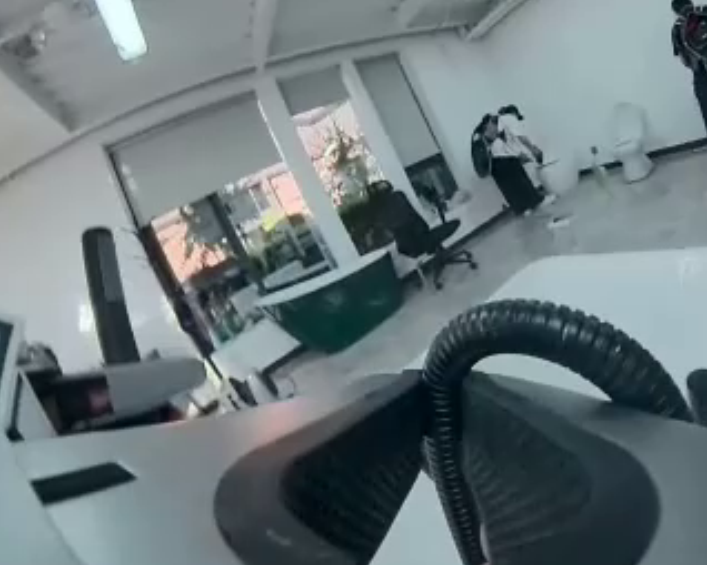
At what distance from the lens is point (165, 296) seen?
117.40 inches

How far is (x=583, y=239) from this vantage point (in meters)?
2.167

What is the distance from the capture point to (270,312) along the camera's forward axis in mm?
2962

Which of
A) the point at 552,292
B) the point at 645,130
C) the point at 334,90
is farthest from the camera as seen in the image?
the point at 334,90

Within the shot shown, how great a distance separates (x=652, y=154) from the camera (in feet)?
8.495

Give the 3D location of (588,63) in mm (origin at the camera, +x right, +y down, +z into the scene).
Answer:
(2579, -2449, 2637)

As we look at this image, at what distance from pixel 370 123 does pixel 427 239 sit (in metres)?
1.498

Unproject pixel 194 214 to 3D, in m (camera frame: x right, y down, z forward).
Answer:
(-1.541, -0.594, 3.185)

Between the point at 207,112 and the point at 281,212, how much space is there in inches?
49.21

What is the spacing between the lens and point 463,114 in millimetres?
3724

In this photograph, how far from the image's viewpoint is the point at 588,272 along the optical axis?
84.1cm

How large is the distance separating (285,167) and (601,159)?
377.2 centimetres

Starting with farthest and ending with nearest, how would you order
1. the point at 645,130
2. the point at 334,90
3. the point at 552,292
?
the point at 334,90
the point at 645,130
the point at 552,292

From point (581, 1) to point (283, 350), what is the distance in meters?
4.916

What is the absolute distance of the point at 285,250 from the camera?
11.360ft

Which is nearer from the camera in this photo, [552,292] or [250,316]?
[552,292]

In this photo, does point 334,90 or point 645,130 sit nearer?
point 645,130

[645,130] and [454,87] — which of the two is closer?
[645,130]

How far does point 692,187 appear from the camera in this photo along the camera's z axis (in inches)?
65.81

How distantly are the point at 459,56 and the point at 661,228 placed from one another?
11.391ft

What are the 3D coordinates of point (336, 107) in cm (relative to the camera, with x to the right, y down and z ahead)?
(-25.4, -188.1, 340.7)

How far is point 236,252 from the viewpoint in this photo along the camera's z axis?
334.3 centimetres

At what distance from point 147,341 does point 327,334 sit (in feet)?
5.271
